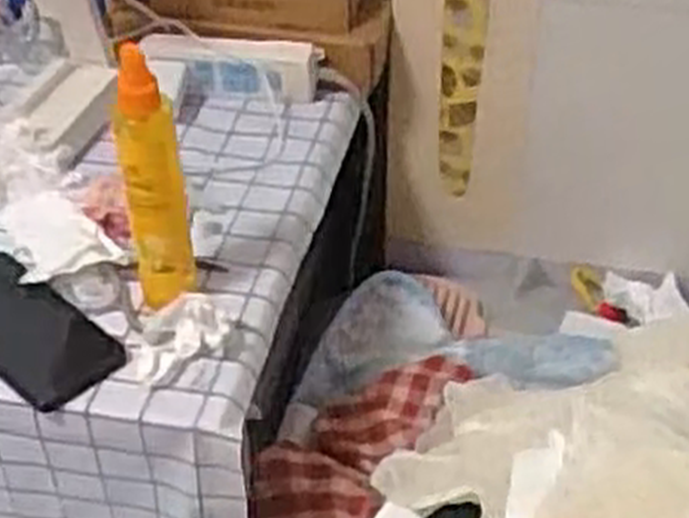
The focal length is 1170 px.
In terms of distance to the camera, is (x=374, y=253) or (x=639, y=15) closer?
(x=639, y=15)

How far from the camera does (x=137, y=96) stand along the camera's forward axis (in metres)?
0.766

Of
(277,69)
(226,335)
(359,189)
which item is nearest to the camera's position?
(226,335)

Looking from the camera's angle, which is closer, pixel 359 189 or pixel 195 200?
pixel 195 200

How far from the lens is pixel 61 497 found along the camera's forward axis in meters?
0.890

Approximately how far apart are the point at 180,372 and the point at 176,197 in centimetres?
12.8

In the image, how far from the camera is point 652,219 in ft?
3.911

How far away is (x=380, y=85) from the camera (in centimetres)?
113.9

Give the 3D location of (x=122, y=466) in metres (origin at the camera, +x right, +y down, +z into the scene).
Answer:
(-0.158, 0.148, 0.848)

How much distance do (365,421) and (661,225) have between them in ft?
1.283

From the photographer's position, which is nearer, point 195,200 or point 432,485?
point 432,485

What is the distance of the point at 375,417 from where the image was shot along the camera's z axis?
1.035 m

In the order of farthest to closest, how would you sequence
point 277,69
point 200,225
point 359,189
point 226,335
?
point 359,189 → point 277,69 → point 200,225 → point 226,335

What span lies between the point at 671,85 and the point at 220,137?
424 millimetres

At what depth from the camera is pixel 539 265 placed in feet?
4.033

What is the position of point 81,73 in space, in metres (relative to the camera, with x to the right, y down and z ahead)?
(-0.229, -0.162, 1.035)

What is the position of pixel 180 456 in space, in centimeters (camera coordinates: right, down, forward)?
(-11.4, 13.8, 82.6)

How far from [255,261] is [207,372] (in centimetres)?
12.1

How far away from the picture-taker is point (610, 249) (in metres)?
1.213

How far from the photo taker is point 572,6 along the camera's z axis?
3.457 feet

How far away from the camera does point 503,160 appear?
1175 mm

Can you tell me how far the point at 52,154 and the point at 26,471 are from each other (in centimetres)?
26.0

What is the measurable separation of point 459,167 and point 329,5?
223mm
